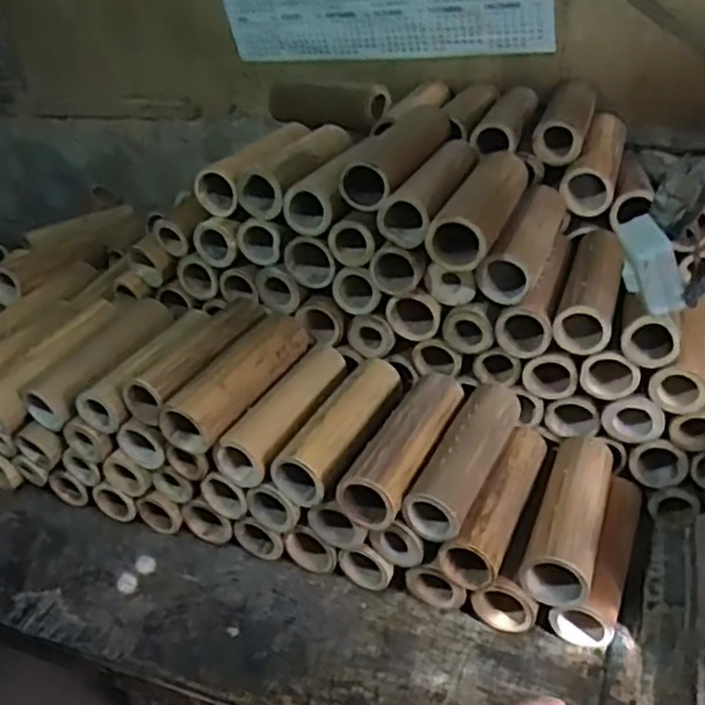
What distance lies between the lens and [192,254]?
0.80 metres

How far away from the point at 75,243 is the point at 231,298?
0.37 metres

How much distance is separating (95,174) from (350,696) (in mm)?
1002

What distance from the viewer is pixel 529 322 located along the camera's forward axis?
682 mm

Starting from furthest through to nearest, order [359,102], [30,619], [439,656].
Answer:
[359,102], [30,619], [439,656]

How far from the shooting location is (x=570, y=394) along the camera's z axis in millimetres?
698

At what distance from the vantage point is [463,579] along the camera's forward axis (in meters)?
0.62

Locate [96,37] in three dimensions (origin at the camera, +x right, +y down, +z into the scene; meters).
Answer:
(-0.409, -0.505, 1.140)

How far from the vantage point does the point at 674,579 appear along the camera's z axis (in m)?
0.67

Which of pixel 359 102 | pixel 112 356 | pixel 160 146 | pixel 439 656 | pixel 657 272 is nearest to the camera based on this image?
pixel 657 272

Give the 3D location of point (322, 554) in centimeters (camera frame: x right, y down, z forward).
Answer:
(-3.0, 19.6, 68.8)

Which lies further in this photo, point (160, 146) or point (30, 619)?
point (160, 146)

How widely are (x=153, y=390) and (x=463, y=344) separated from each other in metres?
0.30

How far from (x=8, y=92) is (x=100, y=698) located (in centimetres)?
104.6

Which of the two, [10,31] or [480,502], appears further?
[10,31]

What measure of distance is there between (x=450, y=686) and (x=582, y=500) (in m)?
0.20

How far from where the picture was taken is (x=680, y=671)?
57.5cm

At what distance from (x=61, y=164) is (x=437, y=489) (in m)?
1.03

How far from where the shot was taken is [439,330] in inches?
28.25

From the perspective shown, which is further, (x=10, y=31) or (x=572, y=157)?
(x=10, y=31)

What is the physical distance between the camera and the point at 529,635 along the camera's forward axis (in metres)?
0.63

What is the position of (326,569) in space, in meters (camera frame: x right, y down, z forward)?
(-0.025, 0.208, 0.684)

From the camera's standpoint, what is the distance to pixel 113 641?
0.65 metres
